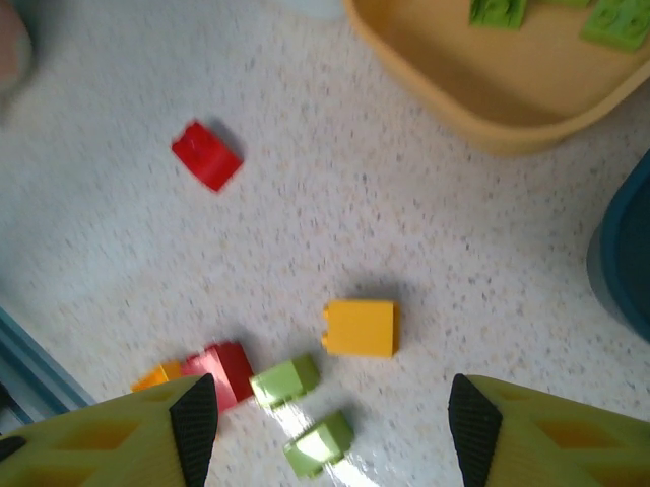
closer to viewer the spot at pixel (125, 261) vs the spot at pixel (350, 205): the spot at pixel (350, 205)
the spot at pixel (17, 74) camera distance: 0.375 meters
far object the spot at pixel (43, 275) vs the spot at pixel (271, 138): the spot at pixel (43, 275)
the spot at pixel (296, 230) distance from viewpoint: 0.282 meters
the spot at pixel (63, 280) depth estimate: 0.342 meters
